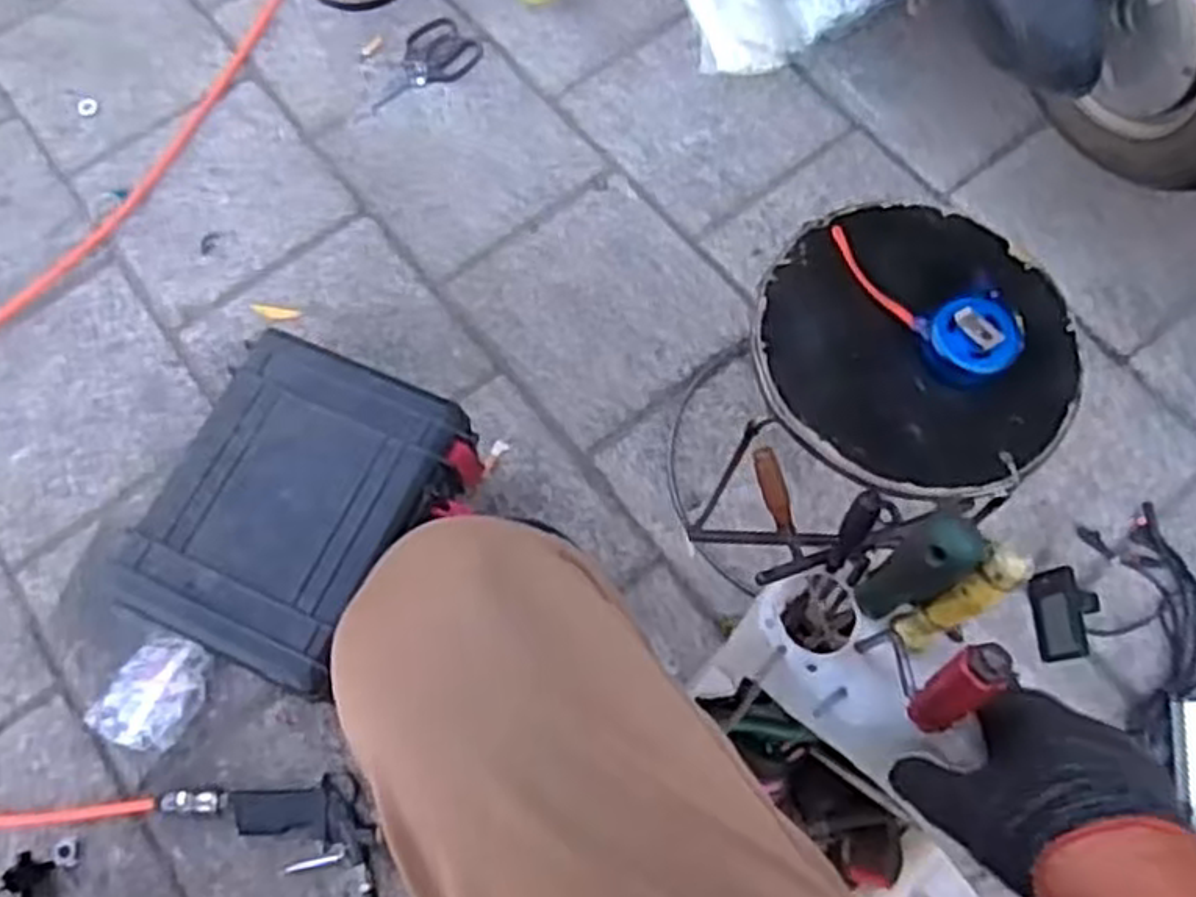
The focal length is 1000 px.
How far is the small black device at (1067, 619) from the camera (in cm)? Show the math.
Opposite edges: (1062, 565), (1062, 661)
Real span parallel to the image plane ≈ 8.8 cm
Span in pixels = 661 - 565 = 96 px
Distance = focal length · real span / span in pixels = 1000 · 8.8 / 96 = 91.7 cm
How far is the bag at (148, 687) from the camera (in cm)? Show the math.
Opposite edges: (195, 642), (114, 746)
Real span parallel to the image plane ≈ 11.8 cm
Span in pixels = √((195 - 114)² + (746 - 642)²) = 132 px
Distance = focal length · real span / span in pixels = 1000 · 11.8 / 132 = 89.4 cm
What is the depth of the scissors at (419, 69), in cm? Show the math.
Opposite edges: (369, 103), (481, 60)
Real span parallel to the image plane ≈ 14.1 cm
Span in pixels = √((481 - 369)² + (103 - 60)²) = 120 px
Distance = focal length · real span / span in pixels = 1000 · 14.1 / 120 = 117.5 cm
